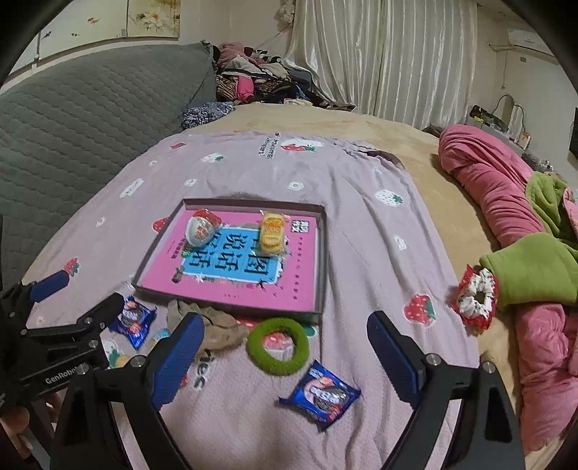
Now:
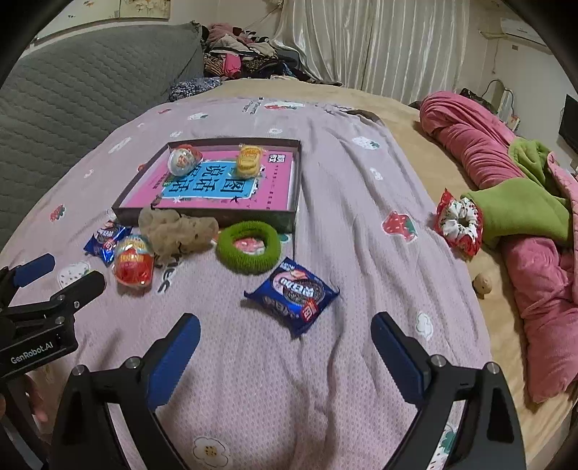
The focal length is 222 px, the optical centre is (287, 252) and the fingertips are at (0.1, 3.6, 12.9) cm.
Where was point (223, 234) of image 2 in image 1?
[253, 331]
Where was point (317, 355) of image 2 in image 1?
[338, 442]
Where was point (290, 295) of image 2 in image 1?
[319, 404]
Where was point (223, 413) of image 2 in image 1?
out of view
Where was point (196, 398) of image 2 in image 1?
out of view
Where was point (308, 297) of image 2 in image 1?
[335, 404]
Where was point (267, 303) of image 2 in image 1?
[299, 407]
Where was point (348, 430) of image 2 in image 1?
out of view
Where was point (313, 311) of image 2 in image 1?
[337, 413]
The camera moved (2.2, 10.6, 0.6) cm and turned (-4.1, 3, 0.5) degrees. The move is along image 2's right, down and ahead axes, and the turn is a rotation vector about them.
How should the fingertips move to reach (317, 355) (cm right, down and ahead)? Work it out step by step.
Match in image 1: (338, 442)
Lens distortion: too large to triangulate
Estimated depth ≈ 18.6 cm
Right of the camera ≈ 2.8 cm
Down from the camera ≈ 9.3 cm
From the fingertips = (right, down, depth) - fingertips = (2.8, 9.3, 18.6) - (0.1, 3.6, 12.9) = (2.7, 5.7, 5.7) cm
Between the fingers? no
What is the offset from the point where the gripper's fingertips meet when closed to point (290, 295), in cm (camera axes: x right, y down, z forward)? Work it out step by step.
Match in image 1: (319, 404)
Lens distortion: too large to triangulate
Estimated depth ≈ 20.1 cm
Right of the camera = (x - centre x) · depth / focal length = (290 - 287) · 20.1 / 222 = 0.3 cm
Down from the camera = (y - centre y) · depth / focal length = (295 - 252) · 20.1 / 222 = 3.9 cm
From the fingertips = (right, down, depth) - fingertips = (0.3, 3.9, 20.1) - (0.1, 3.6, 12.9) = (0.2, 0.3, 7.2) cm
Between the fingers? no
